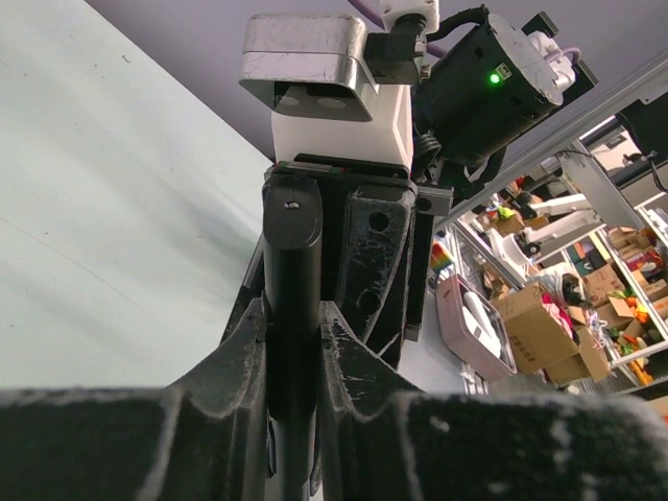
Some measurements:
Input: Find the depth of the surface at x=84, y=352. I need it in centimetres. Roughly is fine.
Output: roughly 39 centimeters
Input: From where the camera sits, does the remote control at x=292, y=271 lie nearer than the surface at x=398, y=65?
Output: yes
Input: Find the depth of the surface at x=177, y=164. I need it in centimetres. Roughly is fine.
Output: roughly 63 centimeters
